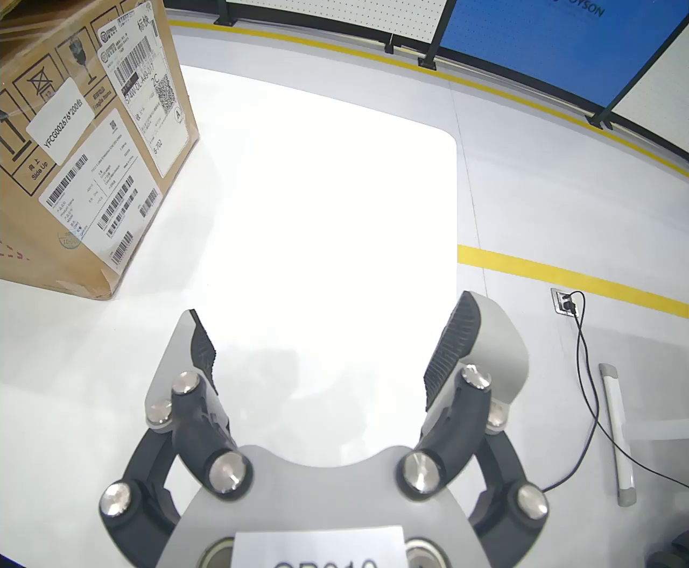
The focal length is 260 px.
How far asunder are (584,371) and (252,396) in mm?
1327

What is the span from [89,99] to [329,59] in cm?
204.4

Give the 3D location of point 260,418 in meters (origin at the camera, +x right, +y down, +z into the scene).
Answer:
(-0.060, 0.104, 0.203)

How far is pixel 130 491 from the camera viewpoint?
0.063 metres

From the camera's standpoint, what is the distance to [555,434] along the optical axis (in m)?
0.842

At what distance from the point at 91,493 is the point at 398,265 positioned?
0.311 m

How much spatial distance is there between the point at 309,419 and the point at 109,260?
0.221m

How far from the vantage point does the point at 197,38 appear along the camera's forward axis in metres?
1.557

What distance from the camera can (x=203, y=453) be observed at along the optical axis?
0.203 feet

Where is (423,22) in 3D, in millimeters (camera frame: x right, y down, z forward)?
(588, -1807, 1622)

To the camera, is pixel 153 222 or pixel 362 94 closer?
pixel 153 222

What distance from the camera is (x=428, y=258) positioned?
0.962 ft

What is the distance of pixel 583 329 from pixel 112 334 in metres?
1.534

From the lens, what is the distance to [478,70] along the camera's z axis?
5.905ft

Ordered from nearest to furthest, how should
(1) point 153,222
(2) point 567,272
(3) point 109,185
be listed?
(3) point 109,185, (1) point 153,222, (2) point 567,272

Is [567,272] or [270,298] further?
[567,272]

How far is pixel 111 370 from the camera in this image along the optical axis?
0.204m

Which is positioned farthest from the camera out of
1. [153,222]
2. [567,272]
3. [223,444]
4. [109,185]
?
[567,272]

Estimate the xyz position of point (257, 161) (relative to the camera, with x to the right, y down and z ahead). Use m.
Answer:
(-0.101, -0.156, 0.322)

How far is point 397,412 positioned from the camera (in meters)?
0.216

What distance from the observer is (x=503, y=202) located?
132.4 centimetres

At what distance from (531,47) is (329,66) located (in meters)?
1.415

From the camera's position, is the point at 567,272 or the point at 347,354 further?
the point at 567,272
